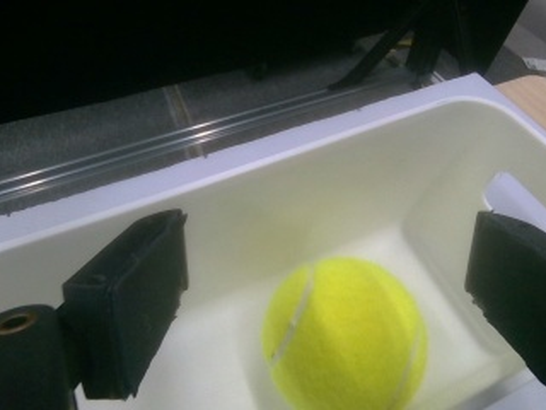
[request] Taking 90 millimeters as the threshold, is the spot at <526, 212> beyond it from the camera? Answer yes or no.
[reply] Yes
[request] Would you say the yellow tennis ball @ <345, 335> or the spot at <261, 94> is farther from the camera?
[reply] The spot at <261, 94>
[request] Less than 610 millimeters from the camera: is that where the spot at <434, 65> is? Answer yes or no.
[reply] No
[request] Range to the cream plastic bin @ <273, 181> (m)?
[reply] 0.141 meters
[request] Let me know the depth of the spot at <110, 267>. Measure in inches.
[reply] 2.7 inches
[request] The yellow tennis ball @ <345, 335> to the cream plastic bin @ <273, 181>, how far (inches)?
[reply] 2.4 inches
